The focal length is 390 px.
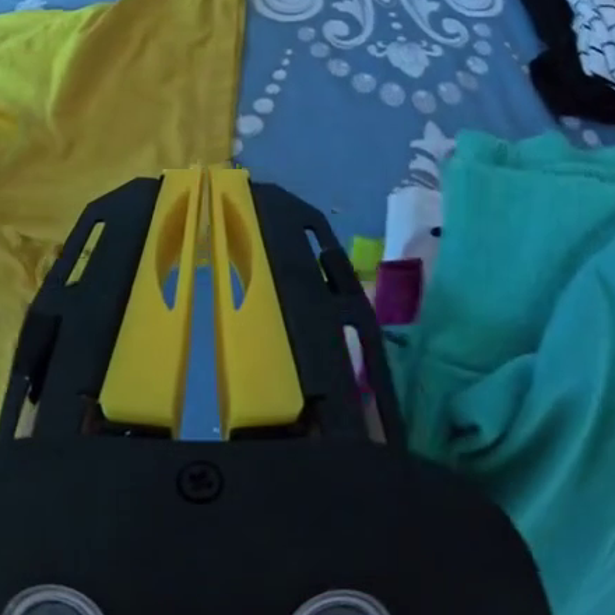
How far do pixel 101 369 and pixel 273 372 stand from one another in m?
0.031

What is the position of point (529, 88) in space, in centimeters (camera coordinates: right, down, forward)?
(23.4, -18.9, 32.5)

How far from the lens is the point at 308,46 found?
0.320 meters

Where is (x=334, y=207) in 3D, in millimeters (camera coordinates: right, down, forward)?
(23, -78, 311)

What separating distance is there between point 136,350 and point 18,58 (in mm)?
463

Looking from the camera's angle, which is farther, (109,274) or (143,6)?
(143,6)

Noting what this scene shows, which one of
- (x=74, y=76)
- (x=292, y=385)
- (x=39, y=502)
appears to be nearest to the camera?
(x=39, y=502)

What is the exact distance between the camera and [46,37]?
0.960 feet

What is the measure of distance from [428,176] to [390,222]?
3.21 inches

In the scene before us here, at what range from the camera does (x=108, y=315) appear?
70mm

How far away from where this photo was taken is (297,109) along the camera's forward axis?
31.6cm

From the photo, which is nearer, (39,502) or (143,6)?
(39,502)

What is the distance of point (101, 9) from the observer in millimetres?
290

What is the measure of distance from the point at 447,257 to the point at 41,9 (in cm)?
53.3

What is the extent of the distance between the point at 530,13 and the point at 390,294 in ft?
1.214

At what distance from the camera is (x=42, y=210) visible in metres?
0.298

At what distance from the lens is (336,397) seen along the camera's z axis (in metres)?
0.072

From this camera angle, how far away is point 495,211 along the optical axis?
0.140 metres

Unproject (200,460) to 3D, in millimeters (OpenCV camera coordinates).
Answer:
(-14, 23, 55)

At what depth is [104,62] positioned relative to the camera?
30.2 cm

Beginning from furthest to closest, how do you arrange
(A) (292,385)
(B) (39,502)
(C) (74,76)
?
(C) (74,76) → (A) (292,385) → (B) (39,502)

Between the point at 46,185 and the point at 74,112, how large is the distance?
0.082m

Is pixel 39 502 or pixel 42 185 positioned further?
pixel 42 185
